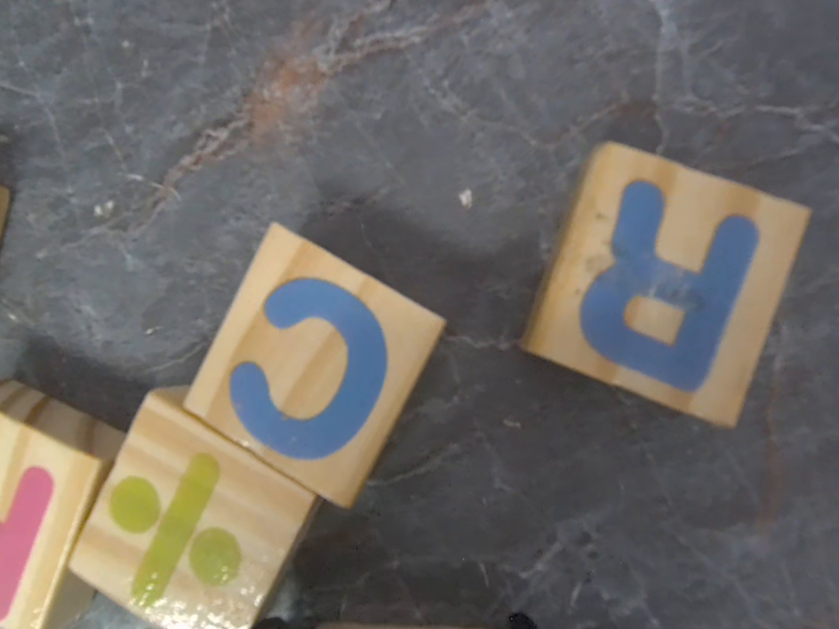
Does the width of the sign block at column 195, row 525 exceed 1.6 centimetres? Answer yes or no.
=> yes
